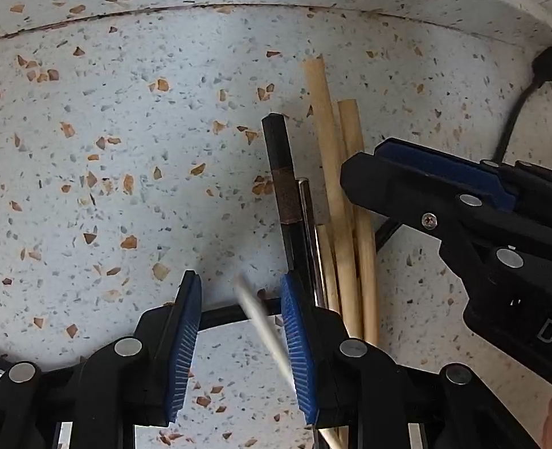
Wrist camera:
<question>If you measured from the camera, would the point at [41, 71] or the point at [326, 343] be closer?</question>
<answer>point at [326, 343]</answer>
<question>Can you tell if the point at [287, 399] is closer to the camera than the point at [146, 238]? Write 1 for yes and 0 for no.</question>
<answer>0</answer>
<question>From this vantage point, how far off is the point at [280, 161], in cm?</question>
<answer>14.1</answer>
<question>Depth reading at the point at [170, 44], in cm?</question>
<answer>13.5</answer>
<question>distance between the point at [280, 161] and the point at [287, 399], in cm?</question>
<answer>11.7</answer>
<question>What's the depth to the point at [81, 396], in cm?</question>
<answer>5.9</answer>
